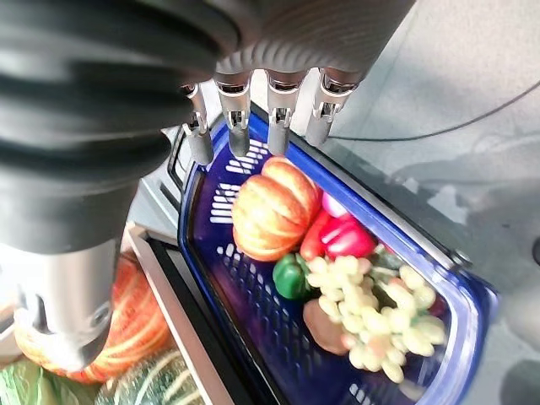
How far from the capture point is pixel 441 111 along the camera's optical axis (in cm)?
58.6

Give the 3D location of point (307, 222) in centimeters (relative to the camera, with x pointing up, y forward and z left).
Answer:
(-1.1, 50.3, -9.3)

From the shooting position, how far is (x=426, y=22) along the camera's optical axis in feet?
2.01

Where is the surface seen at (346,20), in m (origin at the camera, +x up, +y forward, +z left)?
(0.051, 0.070, -0.023)

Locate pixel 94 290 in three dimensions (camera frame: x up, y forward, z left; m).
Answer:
(-0.019, 0.070, 0.043)

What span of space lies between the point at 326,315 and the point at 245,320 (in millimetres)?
141

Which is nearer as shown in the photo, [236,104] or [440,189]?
[236,104]

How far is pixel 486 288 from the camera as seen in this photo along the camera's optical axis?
10.15 inches

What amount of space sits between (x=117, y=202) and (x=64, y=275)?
21mm

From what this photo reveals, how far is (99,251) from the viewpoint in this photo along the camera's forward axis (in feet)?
0.22

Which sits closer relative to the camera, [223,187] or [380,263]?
[380,263]

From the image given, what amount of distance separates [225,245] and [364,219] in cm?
34.6

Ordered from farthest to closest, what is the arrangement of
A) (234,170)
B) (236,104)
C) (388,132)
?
(388,132)
(234,170)
(236,104)

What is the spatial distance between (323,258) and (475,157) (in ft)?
1.26

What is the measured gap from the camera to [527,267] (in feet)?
1.59

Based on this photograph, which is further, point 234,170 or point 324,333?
point 234,170

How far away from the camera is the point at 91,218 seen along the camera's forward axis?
0.199ft

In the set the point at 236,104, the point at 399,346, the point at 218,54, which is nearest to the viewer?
the point at 218,54

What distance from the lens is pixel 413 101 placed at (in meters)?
0.62

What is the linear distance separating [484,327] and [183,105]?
30.1 centimetres

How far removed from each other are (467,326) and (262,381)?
0.887ft

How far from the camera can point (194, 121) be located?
139 millimetres

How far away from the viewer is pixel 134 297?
0.41m
